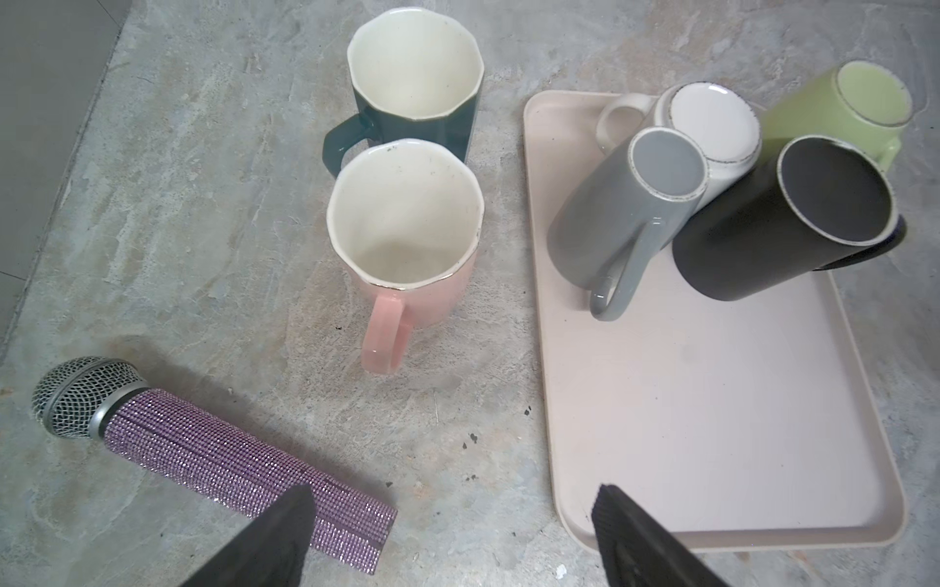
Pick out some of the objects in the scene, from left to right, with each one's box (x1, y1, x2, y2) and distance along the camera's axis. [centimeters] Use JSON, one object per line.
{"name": "purple rhinestone microphone", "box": [33, 357, 397, 574], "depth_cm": 20.1}
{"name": "dark teal mug", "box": [322, 7, 484, 177], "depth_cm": 22.1}
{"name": "beige tray", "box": [524, 91, 906, 551], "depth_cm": 26.5}
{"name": "gray mug", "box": [548, 127, 708, 321], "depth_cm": 23.0}
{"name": "white mug", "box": [596, 82, 761, 210], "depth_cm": 23.9}
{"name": "black mug", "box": [673, 135, 899, 301], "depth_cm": 20.9}

